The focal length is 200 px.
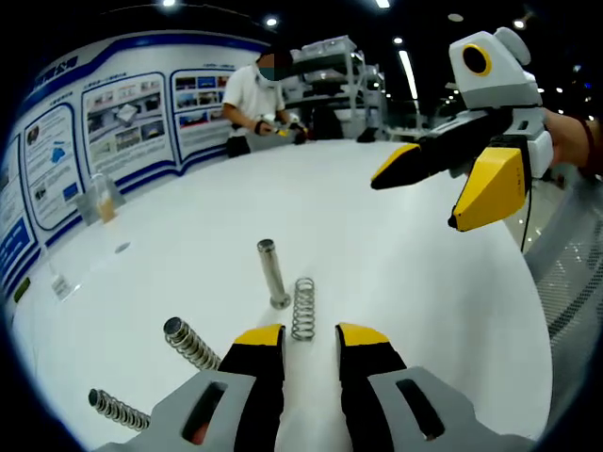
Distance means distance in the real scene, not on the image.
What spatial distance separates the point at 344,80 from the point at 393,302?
3.935 metres

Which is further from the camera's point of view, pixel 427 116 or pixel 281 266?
pixel 427 116

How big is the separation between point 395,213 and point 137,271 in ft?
1.262

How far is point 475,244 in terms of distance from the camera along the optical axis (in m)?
0.184

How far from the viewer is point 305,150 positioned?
3.384 feet

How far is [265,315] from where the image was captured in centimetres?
14.4

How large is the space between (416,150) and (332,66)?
9.200ft

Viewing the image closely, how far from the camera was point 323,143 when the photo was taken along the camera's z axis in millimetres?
1341

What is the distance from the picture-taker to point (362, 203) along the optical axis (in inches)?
12.37

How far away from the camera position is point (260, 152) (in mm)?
1230

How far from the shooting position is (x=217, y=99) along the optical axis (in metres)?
1.871

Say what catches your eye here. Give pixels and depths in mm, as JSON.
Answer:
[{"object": "loose spring", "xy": [301, 308], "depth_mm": 146}, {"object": "bare metal pin", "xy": [271, 272], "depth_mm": 134}]

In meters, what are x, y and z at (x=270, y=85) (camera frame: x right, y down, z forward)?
(-0.267, -1.092, 1.191)

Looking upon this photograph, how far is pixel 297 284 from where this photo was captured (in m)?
0.164

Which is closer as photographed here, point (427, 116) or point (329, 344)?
point (329, 344)

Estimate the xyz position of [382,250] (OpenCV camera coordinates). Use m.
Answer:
(0.081, 0.021, 0.202)

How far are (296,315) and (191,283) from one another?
0.119 metres

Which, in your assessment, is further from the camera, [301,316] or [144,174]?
[144,174]
